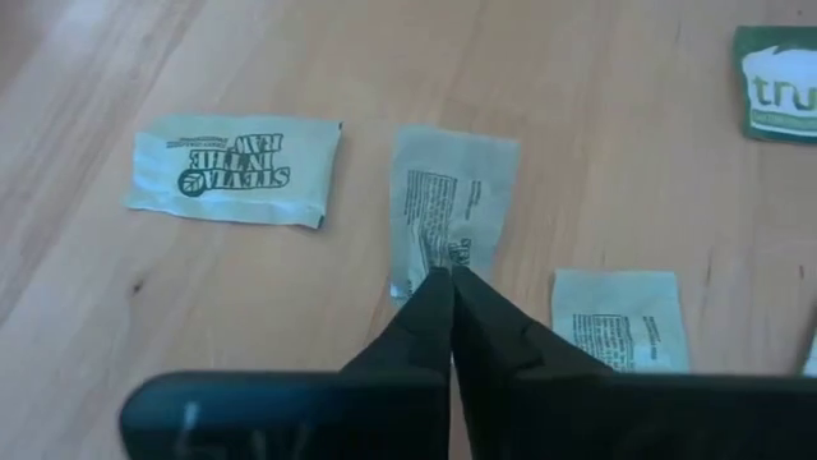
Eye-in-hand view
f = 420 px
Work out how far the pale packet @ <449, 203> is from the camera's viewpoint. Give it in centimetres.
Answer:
The camera is 11.5 centimetres from the pale packet @ <449, 203>.
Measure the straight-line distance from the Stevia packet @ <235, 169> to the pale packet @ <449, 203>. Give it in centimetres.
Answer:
It comes to 6.5 centimetres.
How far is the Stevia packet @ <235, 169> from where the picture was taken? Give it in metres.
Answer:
Roughly 0.124 metres.
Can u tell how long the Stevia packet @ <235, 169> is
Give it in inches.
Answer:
It measures roughly 2.4 inches.
